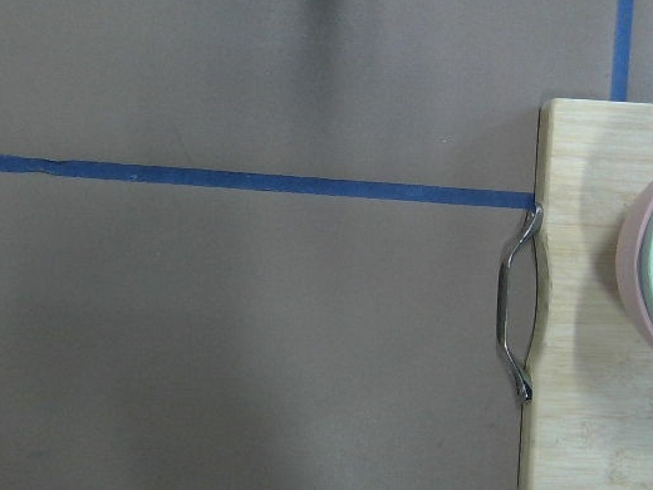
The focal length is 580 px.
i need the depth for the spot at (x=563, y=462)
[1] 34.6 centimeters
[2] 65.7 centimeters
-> 1
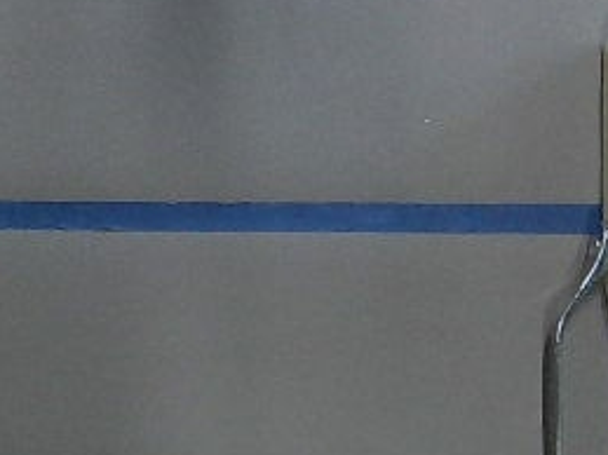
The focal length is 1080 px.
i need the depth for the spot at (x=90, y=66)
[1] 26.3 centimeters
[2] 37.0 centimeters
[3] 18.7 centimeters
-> 2
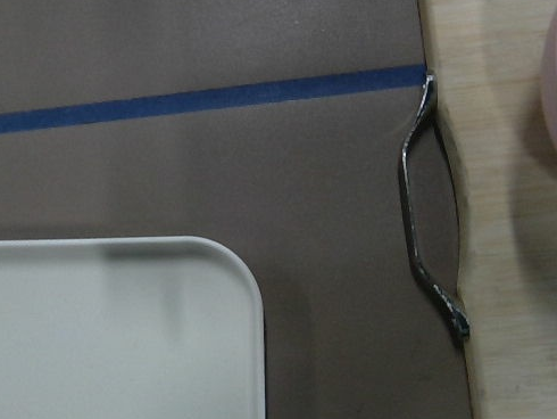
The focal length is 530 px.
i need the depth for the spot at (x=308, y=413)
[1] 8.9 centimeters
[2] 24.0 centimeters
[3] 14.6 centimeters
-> 2
